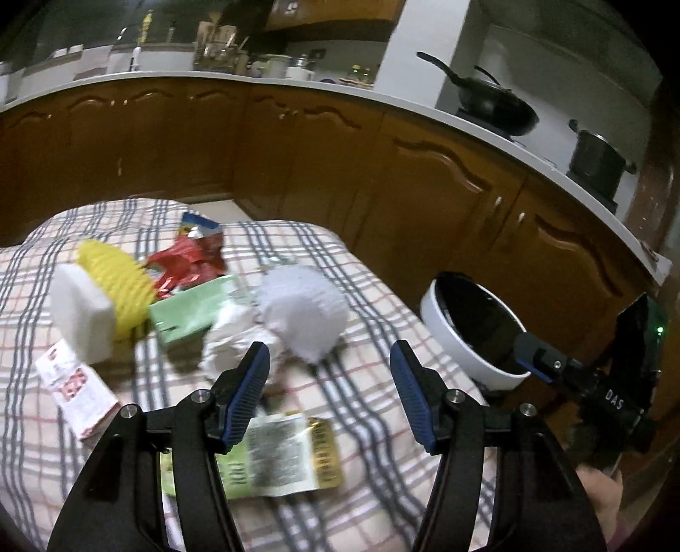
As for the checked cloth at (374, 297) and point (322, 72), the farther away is point (322, 72).
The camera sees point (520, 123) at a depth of 58 cm.
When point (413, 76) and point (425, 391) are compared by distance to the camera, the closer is point (425, 391).
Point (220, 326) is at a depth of 16 cm.
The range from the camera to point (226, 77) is 97 cm.
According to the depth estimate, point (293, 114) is 93 cm from the camera.
